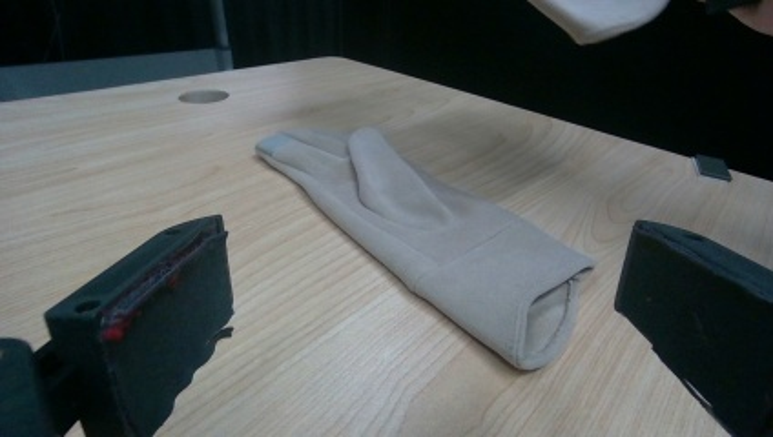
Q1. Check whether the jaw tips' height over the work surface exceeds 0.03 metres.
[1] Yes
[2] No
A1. [1]

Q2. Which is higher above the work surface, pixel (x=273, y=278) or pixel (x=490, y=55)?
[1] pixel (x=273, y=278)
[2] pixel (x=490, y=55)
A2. [2]

